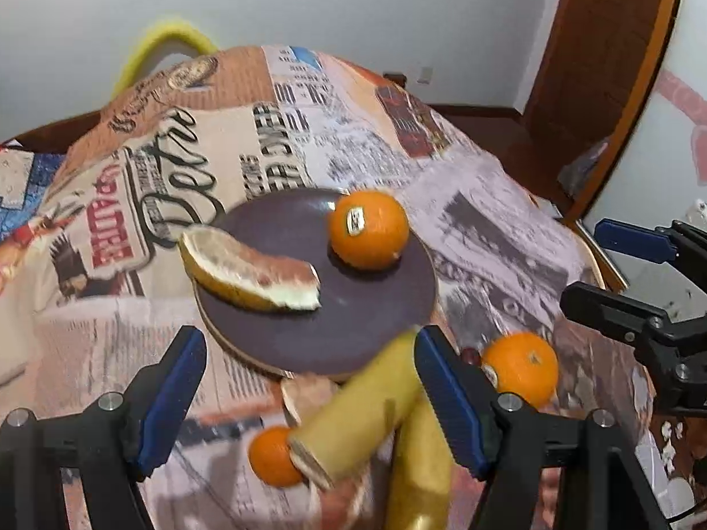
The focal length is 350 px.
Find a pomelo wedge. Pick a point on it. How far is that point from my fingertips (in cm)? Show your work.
Where the fingertips would meet: at (311, 332), depth ≈ 13.1 cm
Pomelo wedge: at (249, 274), depth ≈ 24.9 cm
Ahead = object depth - fingertip depth = 24.9 - 13.1 = 11.8 cm
Right of the fingertips ≈ -4.5 cm
Down from the fingertips ≈ -1.0 cm
Straight-line distance = sqrt(ahead^2 + right^2 + down^2) = sqrt(11.8^2 + (-4.5)^2 + (-1.0)^2) = 12.7 cm
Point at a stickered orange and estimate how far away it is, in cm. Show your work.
Location: (369, 229)
Edge pixels: (328, 231), (410, 231)
Apparent size = 410 - 328 = 82 px
Actual size ≈ 6.6 cm
Depth = focal length * actual size / apparent size = 350 * 6.6 / 82 = 28.2 cm
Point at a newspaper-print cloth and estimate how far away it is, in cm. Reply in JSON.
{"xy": [253, 146], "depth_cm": 44.1}
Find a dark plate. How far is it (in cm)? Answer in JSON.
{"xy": [368, 328], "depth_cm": 25.7}
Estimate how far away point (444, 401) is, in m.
0.084
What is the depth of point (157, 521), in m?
0.135
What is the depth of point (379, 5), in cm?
131.3
